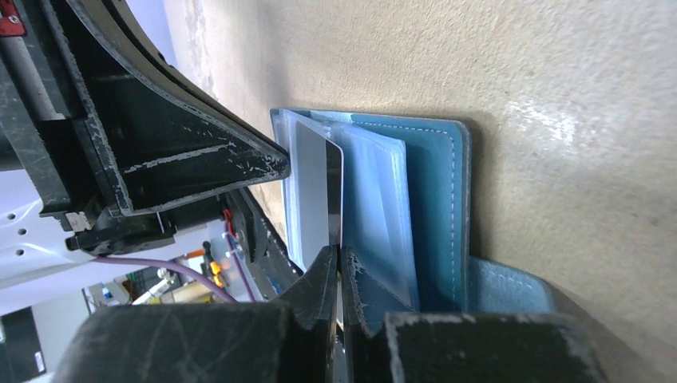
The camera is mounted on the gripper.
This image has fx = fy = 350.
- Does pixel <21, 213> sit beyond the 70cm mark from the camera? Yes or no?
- no
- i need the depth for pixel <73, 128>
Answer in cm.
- 14.0cm
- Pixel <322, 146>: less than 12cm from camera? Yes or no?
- no
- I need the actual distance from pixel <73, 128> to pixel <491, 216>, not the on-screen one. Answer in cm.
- 16.1cm
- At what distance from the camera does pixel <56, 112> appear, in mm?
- 127mm
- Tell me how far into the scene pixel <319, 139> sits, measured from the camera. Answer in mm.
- 156mm
